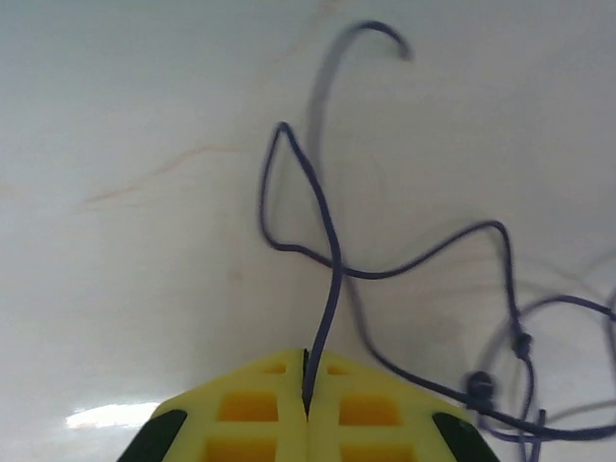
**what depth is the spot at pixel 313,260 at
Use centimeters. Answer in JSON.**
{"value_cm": 10.6}

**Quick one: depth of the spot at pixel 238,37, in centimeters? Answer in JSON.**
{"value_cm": 10.1}

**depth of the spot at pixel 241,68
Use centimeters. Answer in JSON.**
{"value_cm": 10.1}

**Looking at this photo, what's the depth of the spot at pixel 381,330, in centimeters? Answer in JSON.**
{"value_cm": 10.8}

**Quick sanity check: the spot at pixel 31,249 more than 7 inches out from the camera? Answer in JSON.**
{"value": false}

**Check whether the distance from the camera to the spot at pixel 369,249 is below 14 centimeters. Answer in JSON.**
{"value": true}

